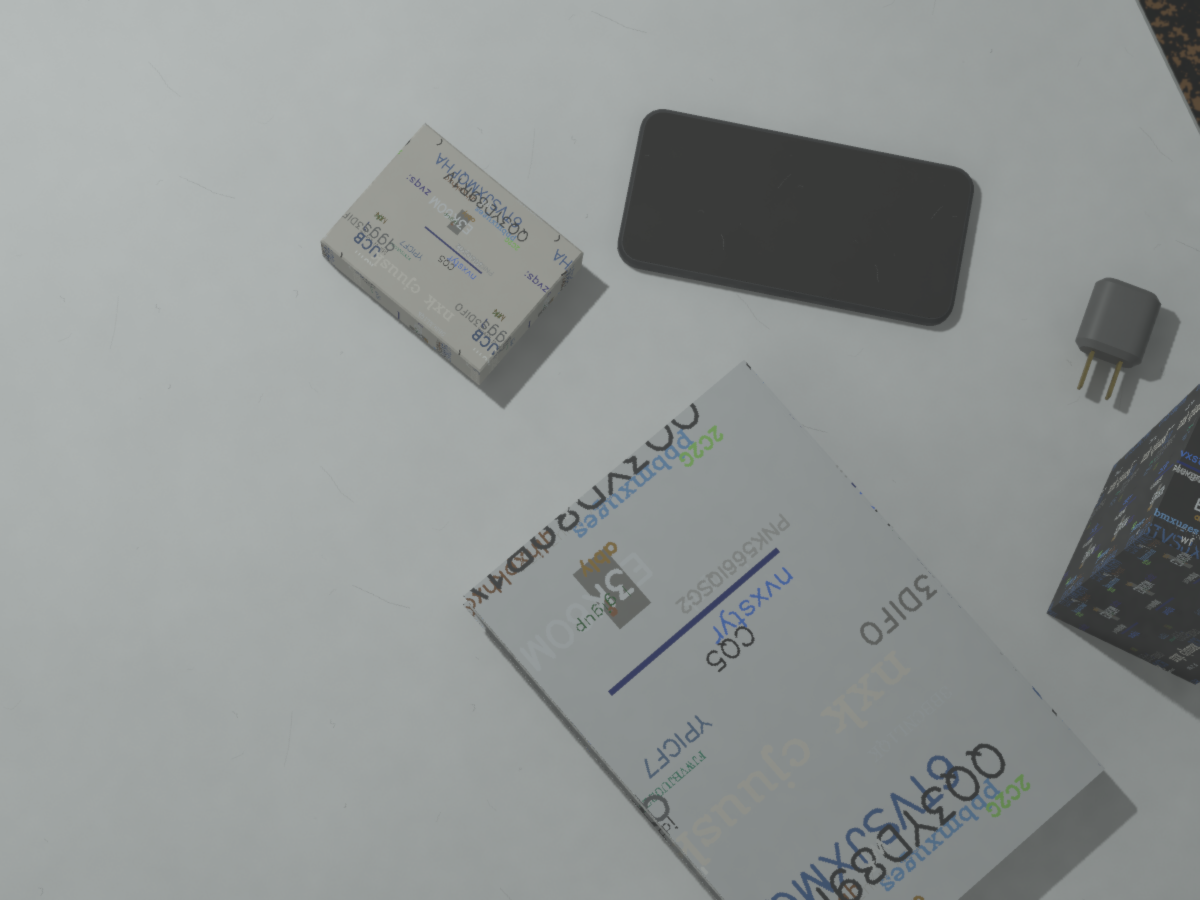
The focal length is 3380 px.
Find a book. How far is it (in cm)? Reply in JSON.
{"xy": [778, 669], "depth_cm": 139.9}
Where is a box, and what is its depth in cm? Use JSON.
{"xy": [451, 253], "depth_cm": 142.3}
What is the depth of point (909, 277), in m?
1.45
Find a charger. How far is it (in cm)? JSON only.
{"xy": [1117, 326], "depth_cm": 144.0}
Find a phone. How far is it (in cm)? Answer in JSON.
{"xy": [796, 217], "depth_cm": 145.3}
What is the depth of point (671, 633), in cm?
140.0
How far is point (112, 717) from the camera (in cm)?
140.6
